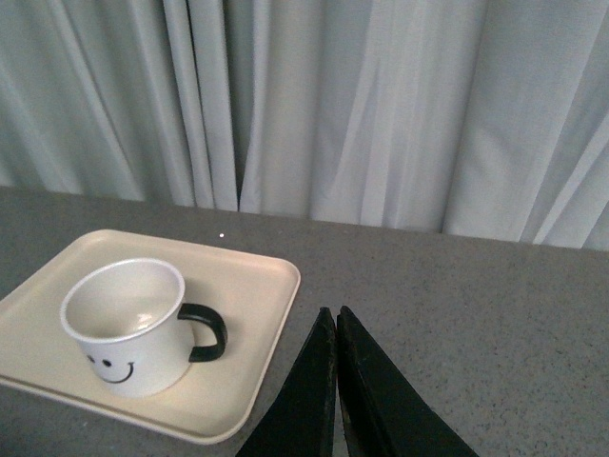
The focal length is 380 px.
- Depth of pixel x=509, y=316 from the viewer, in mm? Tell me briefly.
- The camera sees pixel x=509, y=316 at a depth of 411 mm.
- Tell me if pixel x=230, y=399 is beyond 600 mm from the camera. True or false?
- false
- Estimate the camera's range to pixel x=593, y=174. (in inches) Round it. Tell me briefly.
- The distance from the camera to pixel x=593, y=174 is 17 in.
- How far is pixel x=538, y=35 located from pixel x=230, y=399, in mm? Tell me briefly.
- Taking depth into account, pixel x=538, y=35 and pixel x=230, y=399 are 440 mm apart.
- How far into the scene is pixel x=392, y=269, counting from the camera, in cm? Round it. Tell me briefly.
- The distance from the camera to pixel x=392, y=269 is 48 cm.
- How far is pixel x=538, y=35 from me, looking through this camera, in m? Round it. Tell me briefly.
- Pixel x=538, y=35 has a depth from the camera of 0.36 m.
